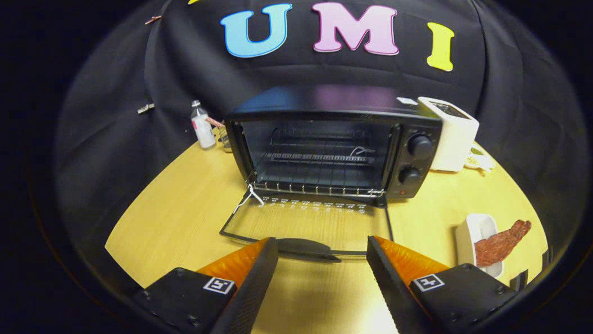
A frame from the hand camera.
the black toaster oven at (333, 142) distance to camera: 44.1 cm
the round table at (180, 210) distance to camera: 36.7 cm
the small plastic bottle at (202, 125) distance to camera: 52.0 cm
